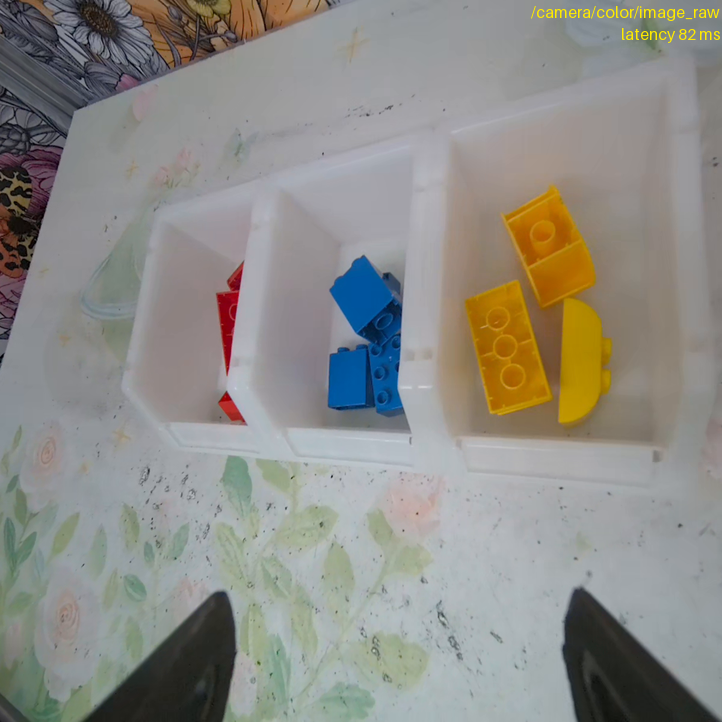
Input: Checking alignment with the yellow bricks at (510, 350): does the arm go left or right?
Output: From what I can see, right.
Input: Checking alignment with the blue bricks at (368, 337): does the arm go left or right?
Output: Left, as far as I can tell.
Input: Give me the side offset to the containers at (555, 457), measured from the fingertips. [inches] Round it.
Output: Just about 3 inches to the right.
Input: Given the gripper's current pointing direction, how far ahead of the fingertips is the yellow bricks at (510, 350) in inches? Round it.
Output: 6 inches more.
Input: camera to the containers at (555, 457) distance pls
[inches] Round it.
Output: About 8 inches.
